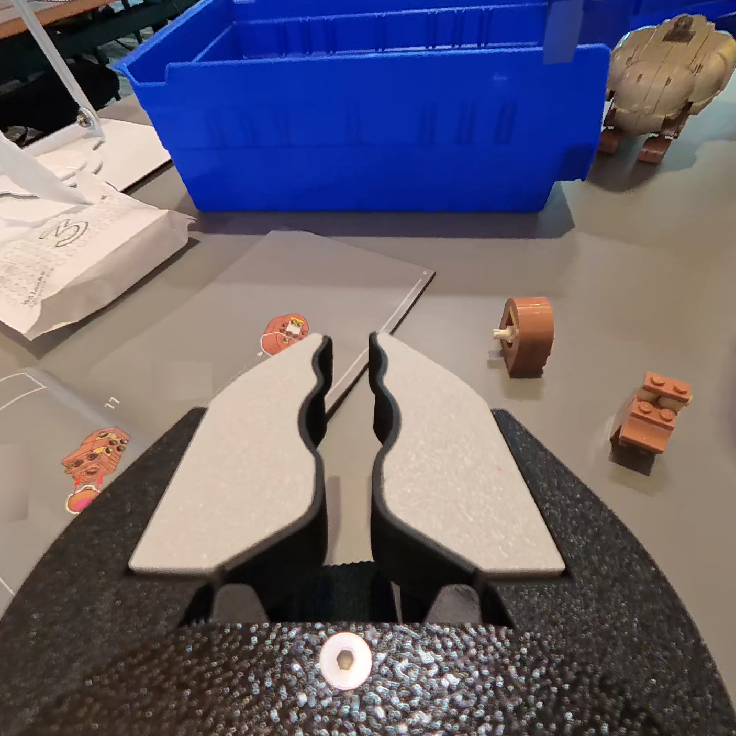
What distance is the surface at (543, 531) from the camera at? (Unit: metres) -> 0.069
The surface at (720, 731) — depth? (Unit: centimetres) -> 4.8
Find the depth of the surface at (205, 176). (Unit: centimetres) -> 30.7
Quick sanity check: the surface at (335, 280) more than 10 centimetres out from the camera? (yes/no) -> yes
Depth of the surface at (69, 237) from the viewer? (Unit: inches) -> 10.5
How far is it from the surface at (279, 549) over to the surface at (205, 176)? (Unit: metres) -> 0.313
